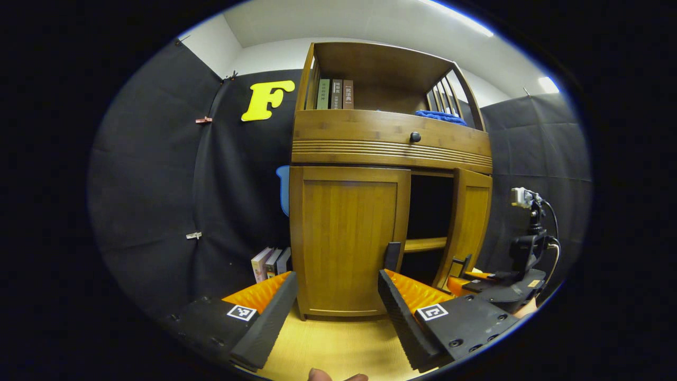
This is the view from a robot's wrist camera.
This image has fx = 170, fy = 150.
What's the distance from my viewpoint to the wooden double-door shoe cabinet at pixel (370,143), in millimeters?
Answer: The estimated depth of the wooden double-door shoe cabinet at pixel (370,143) from the camera is 370 mm.
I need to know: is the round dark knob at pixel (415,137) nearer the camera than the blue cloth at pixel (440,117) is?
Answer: yes
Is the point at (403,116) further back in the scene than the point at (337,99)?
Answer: no
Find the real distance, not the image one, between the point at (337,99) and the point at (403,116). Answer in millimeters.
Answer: The real-world distance between the point at (337,99) and the point at (403,116) is approximately 341 mm.
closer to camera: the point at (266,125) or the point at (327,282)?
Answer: Looking at the point at (266,125) and the point at (327,282), what sits nearer the lens is the point at (327,282).
